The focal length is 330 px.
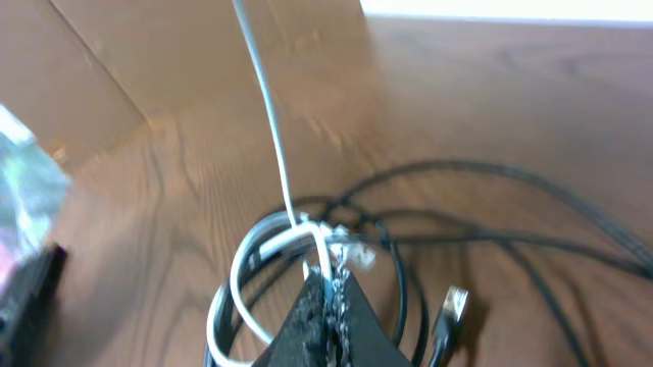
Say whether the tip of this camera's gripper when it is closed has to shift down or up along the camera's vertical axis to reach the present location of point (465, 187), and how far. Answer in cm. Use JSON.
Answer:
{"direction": "up", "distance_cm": 3.0}

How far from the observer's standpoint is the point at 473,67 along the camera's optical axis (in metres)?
0.432

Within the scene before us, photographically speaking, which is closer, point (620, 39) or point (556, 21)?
point (620, 39)

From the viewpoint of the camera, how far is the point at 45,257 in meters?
0.436

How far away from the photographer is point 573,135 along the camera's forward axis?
0.929 feet

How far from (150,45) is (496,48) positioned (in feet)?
2.191

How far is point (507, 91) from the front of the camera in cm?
36.6

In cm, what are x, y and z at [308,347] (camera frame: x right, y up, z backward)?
(-0.3, -3.1, -6.2)

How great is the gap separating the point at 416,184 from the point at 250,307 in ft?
0.600

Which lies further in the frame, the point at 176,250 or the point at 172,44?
the point at 172,44

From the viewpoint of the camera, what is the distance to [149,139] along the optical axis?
2.340ft

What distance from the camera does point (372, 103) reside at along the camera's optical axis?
0.459 m

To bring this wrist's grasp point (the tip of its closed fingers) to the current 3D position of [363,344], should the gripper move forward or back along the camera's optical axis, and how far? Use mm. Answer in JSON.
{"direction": "back", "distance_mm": 33}

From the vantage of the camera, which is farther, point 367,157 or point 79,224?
point 79,224

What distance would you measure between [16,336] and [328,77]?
533 mm

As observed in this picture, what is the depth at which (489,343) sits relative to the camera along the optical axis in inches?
7.48

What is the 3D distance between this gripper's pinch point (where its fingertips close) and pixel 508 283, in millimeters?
169

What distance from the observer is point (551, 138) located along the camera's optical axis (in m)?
0.291

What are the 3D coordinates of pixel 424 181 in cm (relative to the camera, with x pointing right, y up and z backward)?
(9.4, 0.0, -30.8)

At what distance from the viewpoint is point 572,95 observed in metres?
0.322

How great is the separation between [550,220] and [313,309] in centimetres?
22.6

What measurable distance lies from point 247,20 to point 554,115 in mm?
674

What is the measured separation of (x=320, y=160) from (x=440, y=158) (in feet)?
0.459

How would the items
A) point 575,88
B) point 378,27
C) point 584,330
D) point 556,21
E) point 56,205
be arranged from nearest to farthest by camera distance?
point 584,330, point 575,88, point 556,21, point 378,27, point 56,205

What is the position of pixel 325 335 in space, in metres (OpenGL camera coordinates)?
(0.001, -0.031, -0.066)

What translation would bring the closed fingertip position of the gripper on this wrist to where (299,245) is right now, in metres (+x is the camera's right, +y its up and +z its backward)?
(-0.021, -0.020, -0.194)

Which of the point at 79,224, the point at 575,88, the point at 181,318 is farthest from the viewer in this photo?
the point at 79,224
